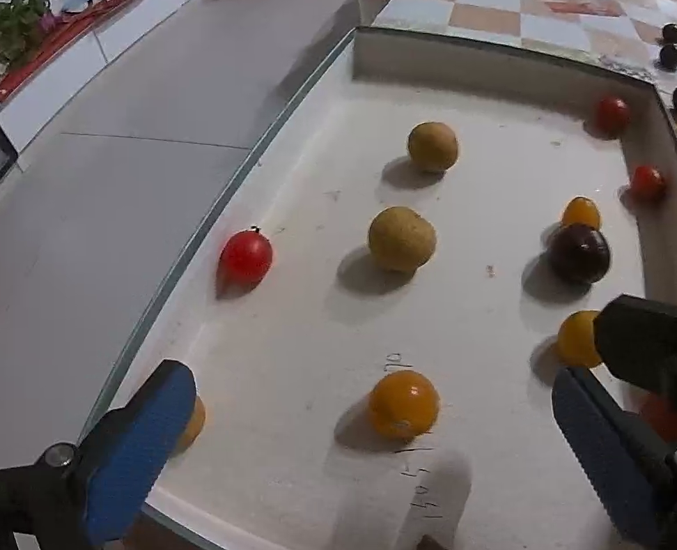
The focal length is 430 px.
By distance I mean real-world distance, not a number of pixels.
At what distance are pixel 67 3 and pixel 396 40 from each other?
6.249ft

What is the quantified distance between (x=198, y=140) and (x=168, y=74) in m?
0.514

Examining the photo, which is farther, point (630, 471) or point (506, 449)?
point (506, 449)

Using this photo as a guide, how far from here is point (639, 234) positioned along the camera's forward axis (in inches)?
6.92

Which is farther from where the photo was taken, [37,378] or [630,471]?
[37,378]

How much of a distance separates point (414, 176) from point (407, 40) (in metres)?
0.109

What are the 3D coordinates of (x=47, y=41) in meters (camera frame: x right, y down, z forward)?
(-1.166, -0.869, 1.209)

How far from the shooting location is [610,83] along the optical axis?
213 millimetres

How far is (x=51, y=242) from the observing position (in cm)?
102.1

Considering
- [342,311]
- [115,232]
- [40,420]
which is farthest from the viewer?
[115,232]

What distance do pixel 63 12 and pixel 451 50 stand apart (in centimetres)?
191.3

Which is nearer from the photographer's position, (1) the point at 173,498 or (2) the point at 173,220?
(1) the point at 173,498

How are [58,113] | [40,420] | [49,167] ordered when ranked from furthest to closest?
[58,113], [49,167], [40,420]

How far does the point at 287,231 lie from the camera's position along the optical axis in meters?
0.201

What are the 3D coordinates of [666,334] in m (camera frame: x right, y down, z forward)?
(0.058, 0.012, 0.060)

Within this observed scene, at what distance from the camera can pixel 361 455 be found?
139 mm

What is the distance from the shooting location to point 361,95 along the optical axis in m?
0.261

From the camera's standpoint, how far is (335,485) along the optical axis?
0.441 feet

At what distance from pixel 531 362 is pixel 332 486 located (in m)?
0.086

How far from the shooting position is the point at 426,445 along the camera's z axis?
138mm

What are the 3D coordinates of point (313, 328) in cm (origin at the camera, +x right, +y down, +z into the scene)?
(-1.0, 2.1, 17.0)

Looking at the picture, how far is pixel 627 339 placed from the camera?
7.2 cm

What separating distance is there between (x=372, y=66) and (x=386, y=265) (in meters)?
0.171
